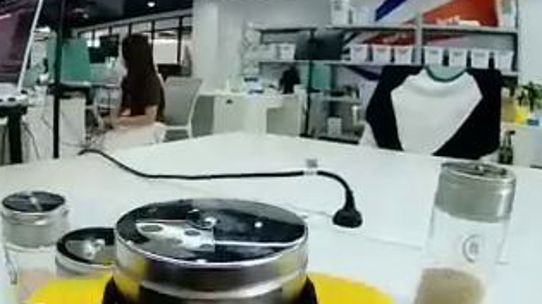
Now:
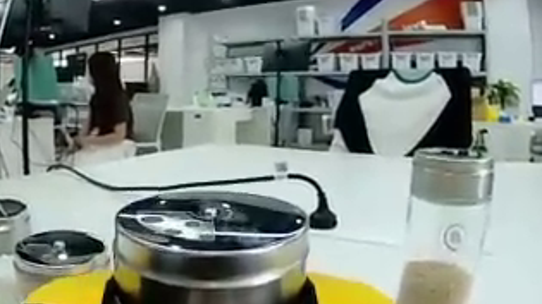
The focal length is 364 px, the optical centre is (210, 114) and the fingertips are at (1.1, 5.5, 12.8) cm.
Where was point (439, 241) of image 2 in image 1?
[458, 251]
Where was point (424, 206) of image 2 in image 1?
[446, 218]
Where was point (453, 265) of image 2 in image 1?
[469, 275]
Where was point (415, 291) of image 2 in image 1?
[430, 296]
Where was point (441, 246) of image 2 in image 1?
[459, 256]
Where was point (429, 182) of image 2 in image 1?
[452, 197]
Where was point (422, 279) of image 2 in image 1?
[438, 285]
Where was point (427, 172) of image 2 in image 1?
[452, 187]
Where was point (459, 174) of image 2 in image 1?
[481, 192]
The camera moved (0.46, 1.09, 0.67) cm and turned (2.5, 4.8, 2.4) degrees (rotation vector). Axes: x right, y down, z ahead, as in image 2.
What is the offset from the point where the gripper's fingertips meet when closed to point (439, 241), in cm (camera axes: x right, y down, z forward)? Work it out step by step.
Same point in image 1: (458, 251)
Lens distortion: too large to triangulate
Estimated depth ≈ 16.6 cm
Right of the camera ≈ 12.9 cm
Down from the camera ≈ 7.1 cm
From the fingertips = (right, down, depth) − fingertips = (12.9, 7.1, 16.6) − (1.1, 5.5, 12.8) = (11.8, 1.6, 3.8) cm
Between the fingers? no
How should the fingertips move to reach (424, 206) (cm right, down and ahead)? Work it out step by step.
Same point in image 1: (446, 218)
Lens distortion: too large to triangulate
Estimated depth ≈ 17.5 cm
Right of the camera ≈ 12.0 cm
Down from the camera ≈ 5.2 cm
From the fingertips = (right, down, depth) − fingertips = (12.0, 5.2, 17.5) − (1.1, 5.5, 12.8) = (10.9, -0.3, 4.7) cm
Between the fingers? no
